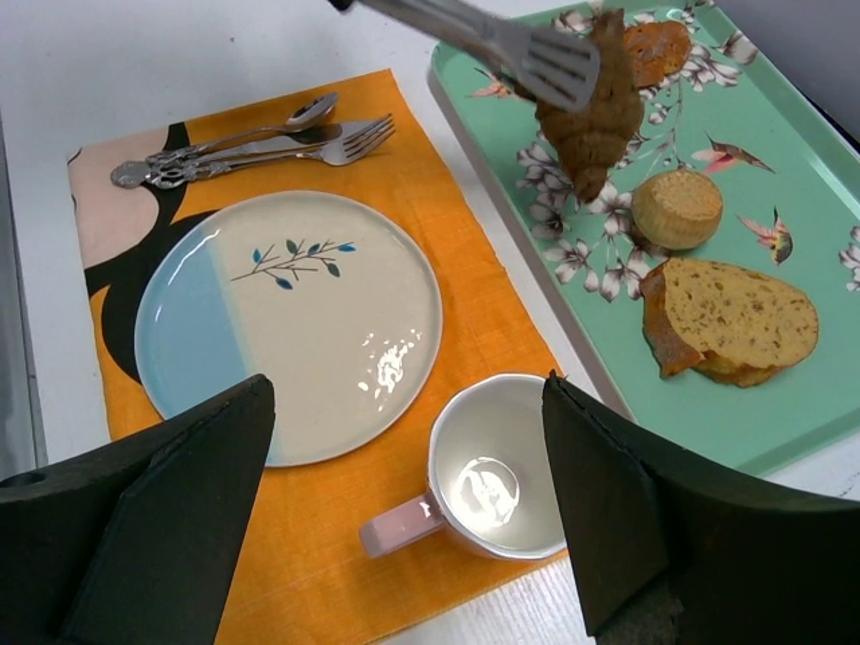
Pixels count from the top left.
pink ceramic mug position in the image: (489, 491)
